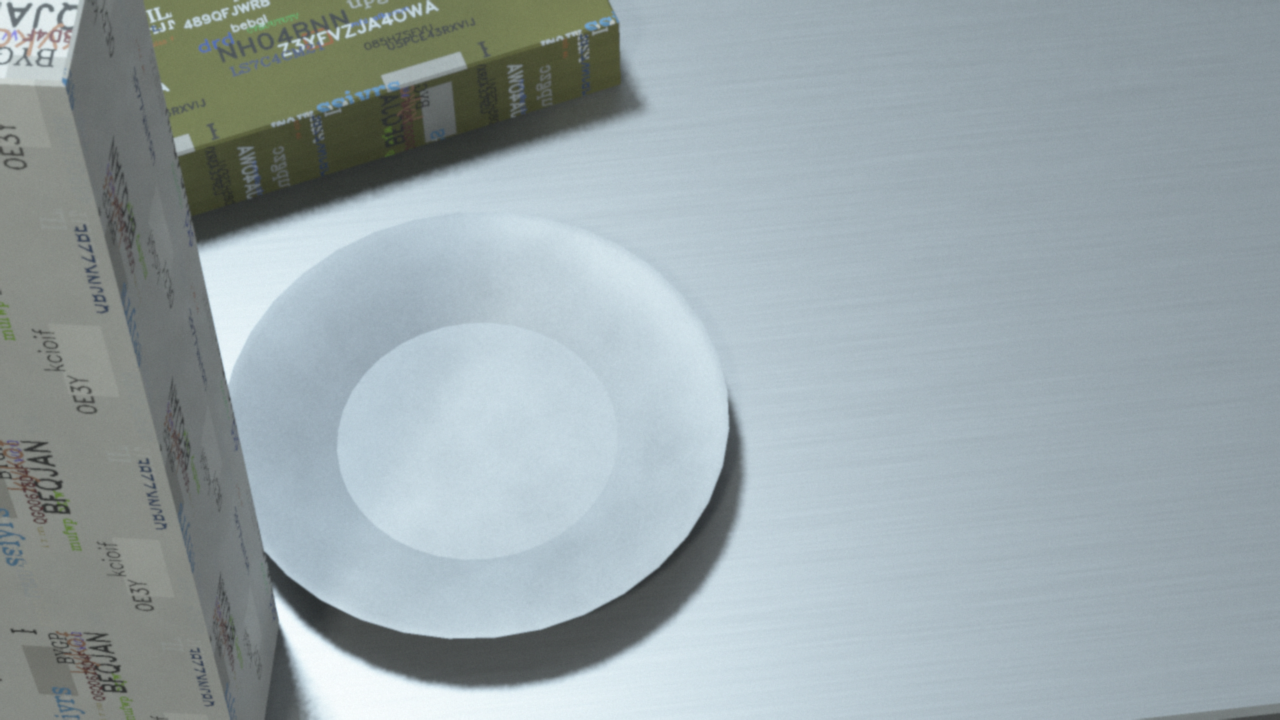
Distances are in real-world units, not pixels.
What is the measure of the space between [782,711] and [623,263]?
0.149m

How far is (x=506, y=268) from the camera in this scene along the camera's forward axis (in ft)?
3.064

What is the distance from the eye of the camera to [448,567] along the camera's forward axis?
882 mm

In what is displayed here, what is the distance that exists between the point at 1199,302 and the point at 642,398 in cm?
17.2

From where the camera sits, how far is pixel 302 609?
0.882m

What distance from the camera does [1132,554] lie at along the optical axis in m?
0.889

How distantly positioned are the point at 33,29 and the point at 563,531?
0.327 meters

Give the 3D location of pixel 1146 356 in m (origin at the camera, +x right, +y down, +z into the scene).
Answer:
(0.151, -0.001, 0.927)

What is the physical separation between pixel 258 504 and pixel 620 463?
0.344ft

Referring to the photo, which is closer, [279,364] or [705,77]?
[279,364]

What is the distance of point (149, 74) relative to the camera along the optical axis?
2.191 feet

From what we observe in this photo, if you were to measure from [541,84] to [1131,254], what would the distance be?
0.190 m

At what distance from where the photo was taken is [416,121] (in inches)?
37.91

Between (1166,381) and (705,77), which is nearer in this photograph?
(1166,381)

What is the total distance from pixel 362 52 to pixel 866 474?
204mm

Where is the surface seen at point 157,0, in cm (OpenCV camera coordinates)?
(-15.0, -11.2, 96.7)

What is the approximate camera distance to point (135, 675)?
791 millimetres

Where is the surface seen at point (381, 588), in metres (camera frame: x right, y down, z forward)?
(-0.072, 0.064, 0.871)

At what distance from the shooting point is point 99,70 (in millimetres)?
620

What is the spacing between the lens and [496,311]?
36.70 inches
